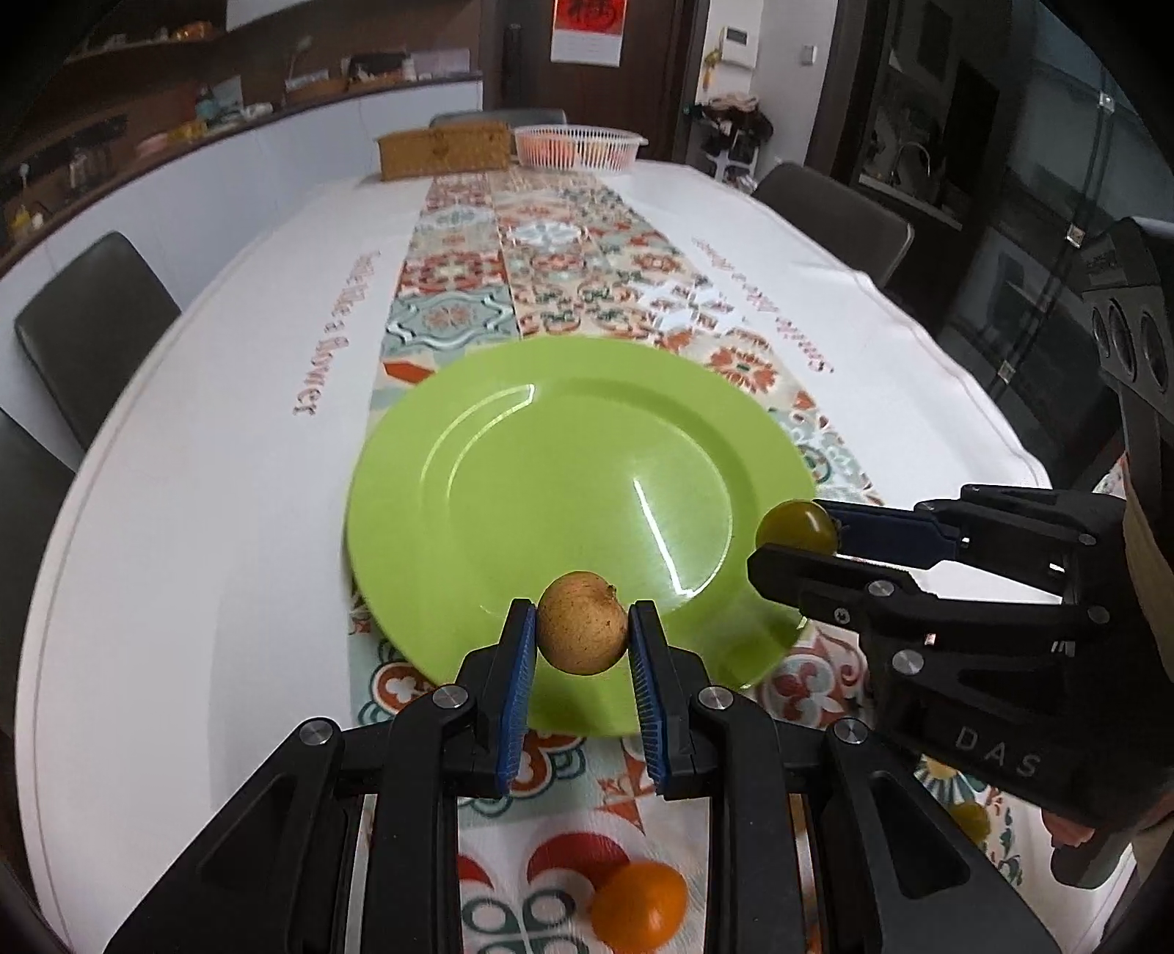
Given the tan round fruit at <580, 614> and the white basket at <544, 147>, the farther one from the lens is the white basket.
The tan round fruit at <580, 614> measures 0.022 m across.
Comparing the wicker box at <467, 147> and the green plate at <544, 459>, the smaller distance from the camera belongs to the green plate.
